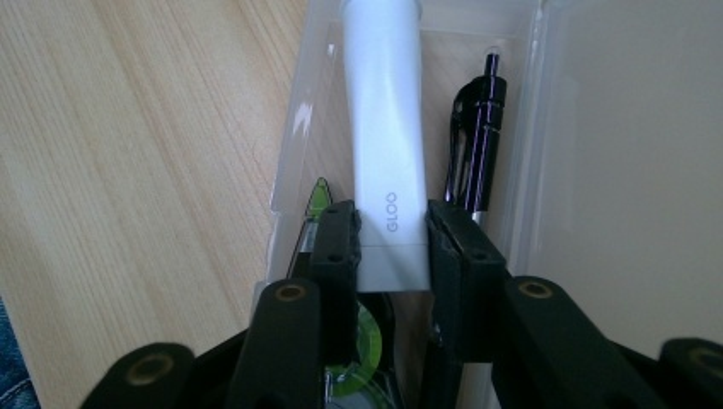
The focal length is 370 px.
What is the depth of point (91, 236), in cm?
14.2
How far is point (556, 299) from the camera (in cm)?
6.6
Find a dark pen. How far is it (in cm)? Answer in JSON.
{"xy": [474, 145], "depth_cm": 12.0}
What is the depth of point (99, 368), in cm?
13.7
